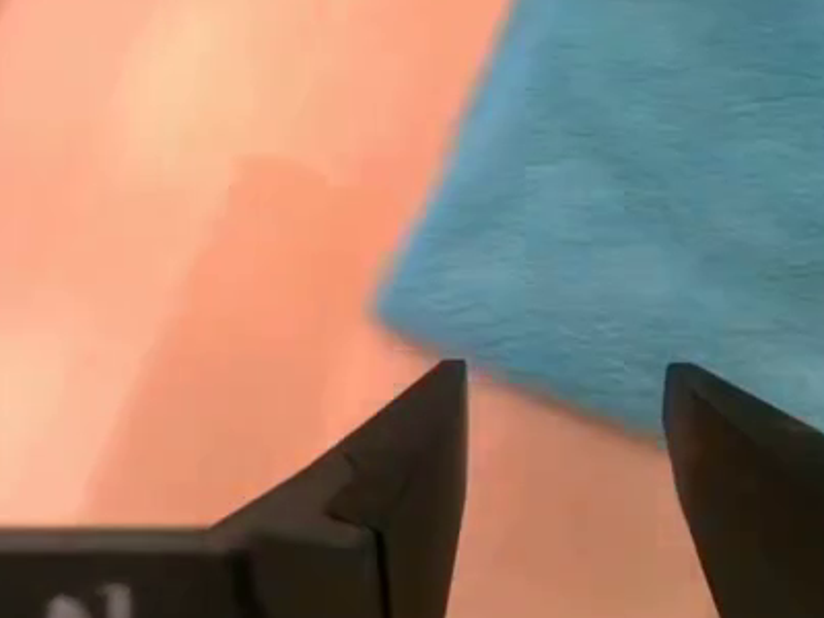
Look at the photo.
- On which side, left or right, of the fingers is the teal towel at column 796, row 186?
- Right
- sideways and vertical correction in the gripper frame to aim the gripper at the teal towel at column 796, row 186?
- Right 62 mm; up 24 mm
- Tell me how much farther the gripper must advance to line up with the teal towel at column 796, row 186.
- Roughly 63 mm
